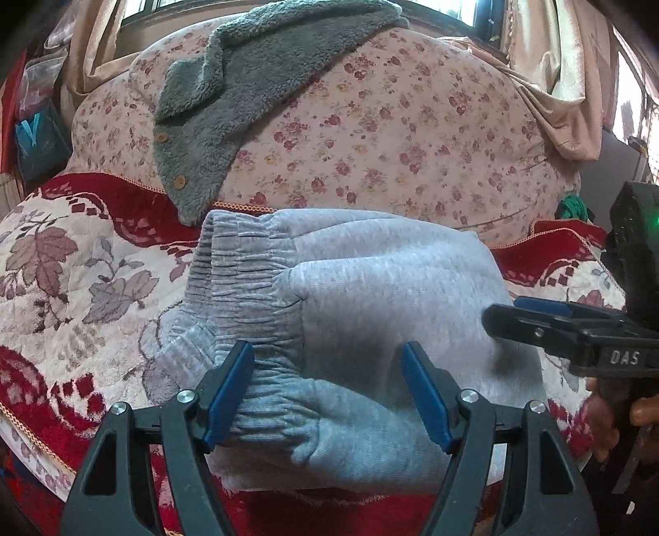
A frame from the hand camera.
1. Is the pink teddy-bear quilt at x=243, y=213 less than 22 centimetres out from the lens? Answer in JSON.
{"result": null}
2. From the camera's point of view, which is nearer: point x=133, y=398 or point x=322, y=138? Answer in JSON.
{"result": "point x=133, y=398"}
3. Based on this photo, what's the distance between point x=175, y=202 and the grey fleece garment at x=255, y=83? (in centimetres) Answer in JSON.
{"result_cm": 28.2}
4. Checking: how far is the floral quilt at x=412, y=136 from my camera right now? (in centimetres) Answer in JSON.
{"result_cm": 46.1}
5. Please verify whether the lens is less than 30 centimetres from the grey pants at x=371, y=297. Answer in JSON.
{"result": true}
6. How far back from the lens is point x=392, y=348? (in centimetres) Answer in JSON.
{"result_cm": 12.3}
